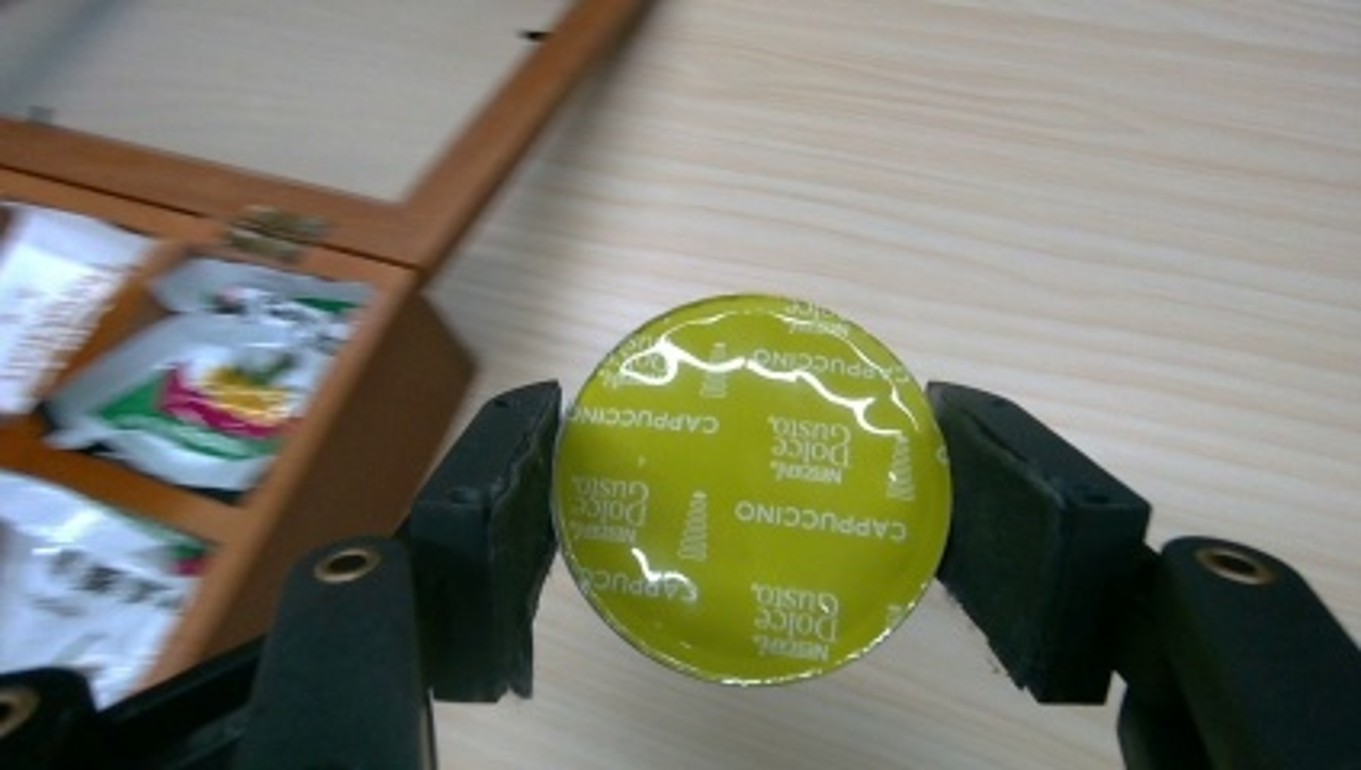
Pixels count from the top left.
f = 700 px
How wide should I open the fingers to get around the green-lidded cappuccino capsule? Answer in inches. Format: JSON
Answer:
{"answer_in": 1.9}
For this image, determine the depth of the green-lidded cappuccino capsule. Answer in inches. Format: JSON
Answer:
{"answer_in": 3.4}
